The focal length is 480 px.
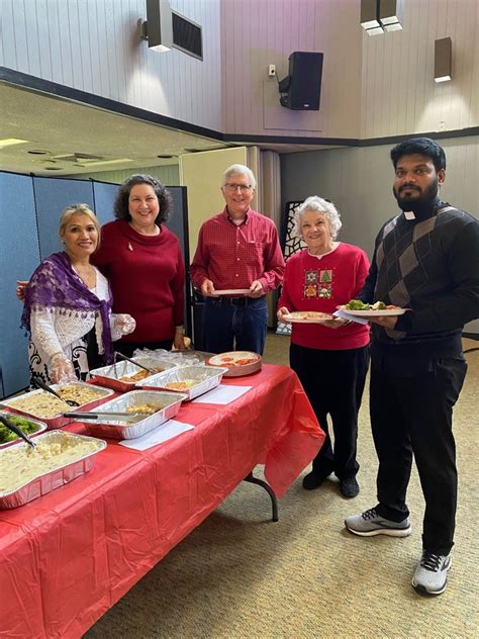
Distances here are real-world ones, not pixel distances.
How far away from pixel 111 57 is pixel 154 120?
67cm

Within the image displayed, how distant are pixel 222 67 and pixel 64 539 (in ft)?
18.1

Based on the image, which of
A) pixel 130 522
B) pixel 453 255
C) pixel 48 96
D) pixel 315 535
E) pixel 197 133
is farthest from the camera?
pixel 197 133

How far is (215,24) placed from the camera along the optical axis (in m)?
5.21

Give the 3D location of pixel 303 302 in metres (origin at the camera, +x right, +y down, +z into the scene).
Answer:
(0.30, -0.08, 2.25)

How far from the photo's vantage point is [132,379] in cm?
175

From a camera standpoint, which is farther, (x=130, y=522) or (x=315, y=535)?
(x=315, y=535)

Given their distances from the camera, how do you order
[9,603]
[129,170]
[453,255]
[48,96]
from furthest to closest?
[129,170] > [48,96] > [453,255] > [9,603]

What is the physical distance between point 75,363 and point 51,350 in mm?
185

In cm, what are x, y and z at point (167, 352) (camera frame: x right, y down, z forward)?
(-31, 14, 208)

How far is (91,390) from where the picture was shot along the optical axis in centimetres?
160

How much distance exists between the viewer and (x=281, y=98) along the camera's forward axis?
548 cm

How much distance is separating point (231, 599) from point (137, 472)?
0.81m

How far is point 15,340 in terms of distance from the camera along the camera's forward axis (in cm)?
385

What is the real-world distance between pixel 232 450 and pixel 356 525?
0.80 meters

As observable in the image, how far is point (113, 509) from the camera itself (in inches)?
44.5

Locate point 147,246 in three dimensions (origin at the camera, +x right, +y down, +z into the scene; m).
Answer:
(-0.43, -0.34, 2.23)

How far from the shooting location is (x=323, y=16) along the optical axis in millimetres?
5387

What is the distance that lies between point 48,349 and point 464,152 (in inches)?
203

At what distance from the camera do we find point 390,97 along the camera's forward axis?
559 centimetres

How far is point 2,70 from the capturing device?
3229 millimetres

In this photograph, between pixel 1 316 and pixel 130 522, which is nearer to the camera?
pixel 130 522

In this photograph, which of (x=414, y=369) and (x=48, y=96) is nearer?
(x=414, y=369)
